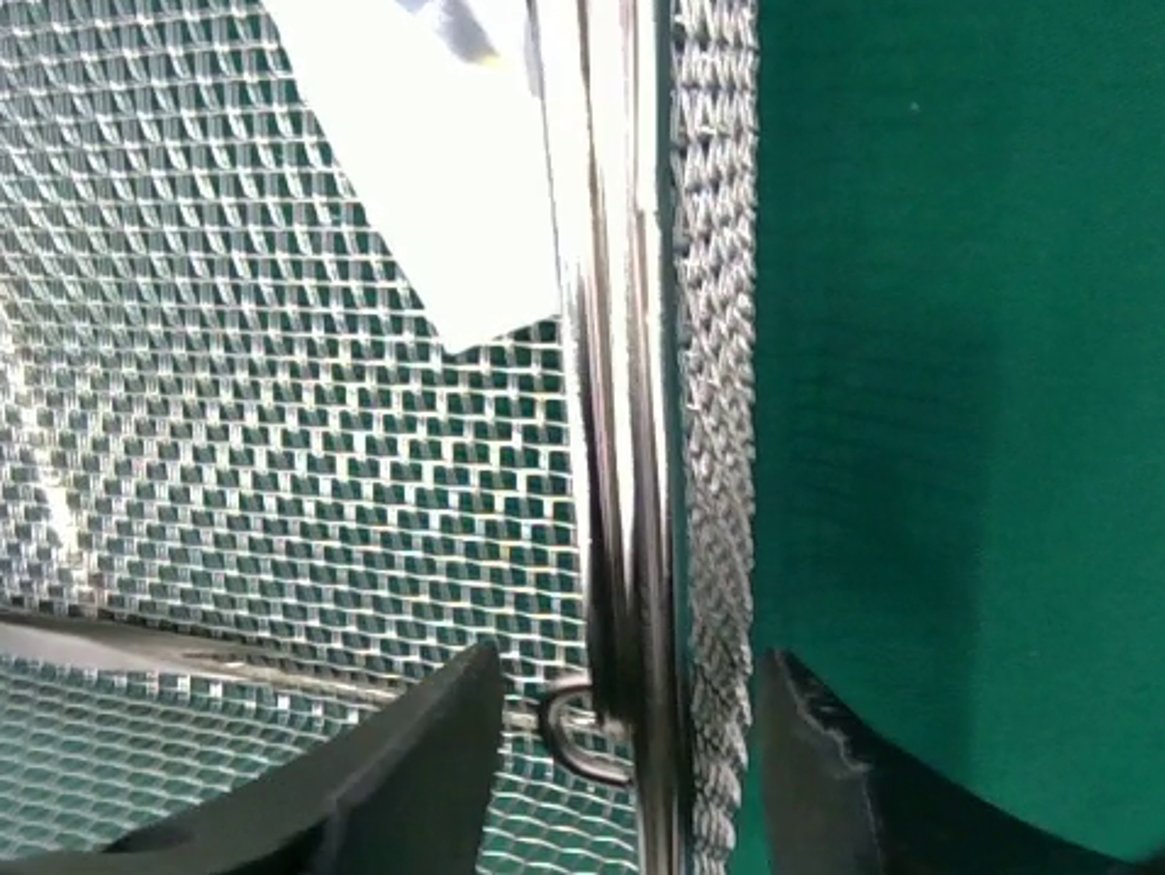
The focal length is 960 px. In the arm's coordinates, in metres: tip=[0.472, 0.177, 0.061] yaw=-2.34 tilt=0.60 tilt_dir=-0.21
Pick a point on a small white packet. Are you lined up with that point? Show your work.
Small white packet: at (410, 54)
Going straight down, the gripper lands at: (700, 583)
Error right in the picture ≈ -0.048 m
Error up in the picture ≈ 0.090 m
Picture right, in the arm's axes = (cos(yaw), sin(yaw)) = (cos(-2.34), sin(-2.34)) = (-0.696, -0.718)
Picture up, in the arm's axes = (-sin(yaw), cos(yaw)) = (0.718, -0.696)
Move = error right × picture right + error up × picture up = -0.048 × (-0.696, -0.718) + 0.090 × (0.718, -0.696) = (0.098, -0.028) m
Goal = tip + move = (0.472, 0.177) + (0.098, -0.028) = (0.570, 0.149) m
Distance to move = √(0.098² + (-0.028)²) = 0.102 m
Lined up (within 0.02 m)? 0.102 ≥ 0.02, so no
